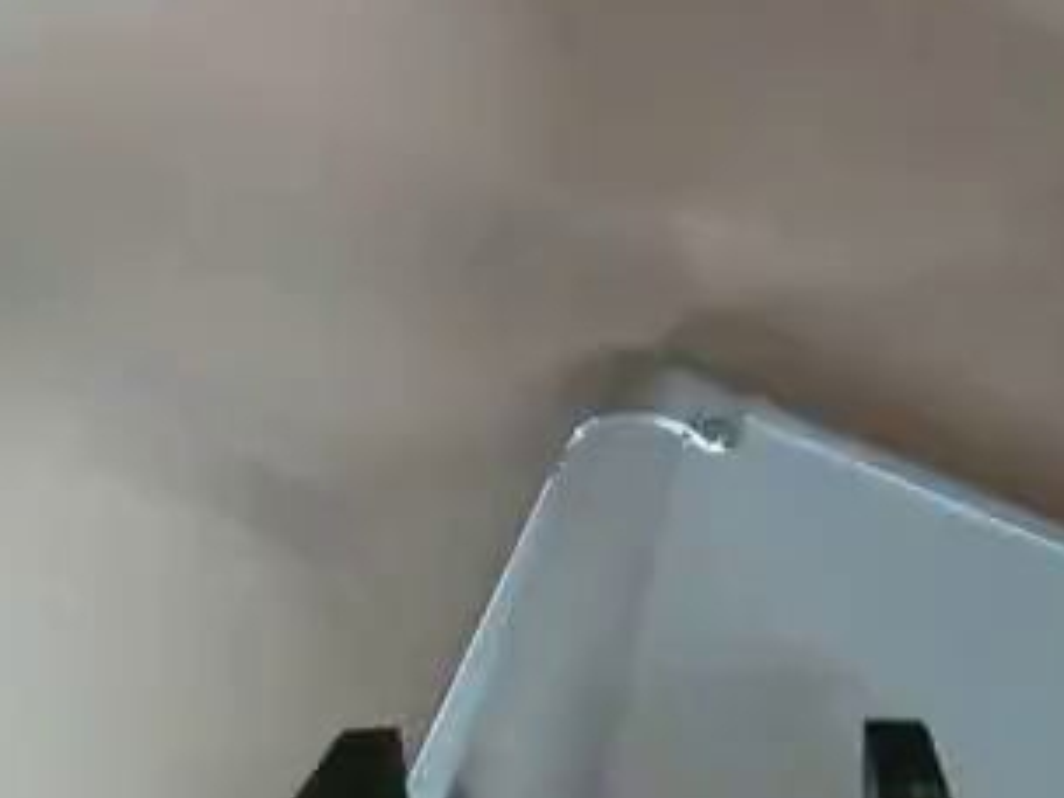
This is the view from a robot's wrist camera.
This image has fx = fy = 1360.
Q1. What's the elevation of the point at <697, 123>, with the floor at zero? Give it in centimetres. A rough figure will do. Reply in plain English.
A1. It's 0 centimetres up.

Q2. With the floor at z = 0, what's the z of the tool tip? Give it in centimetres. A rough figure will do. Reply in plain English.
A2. I'd estimate 8 centimetres.

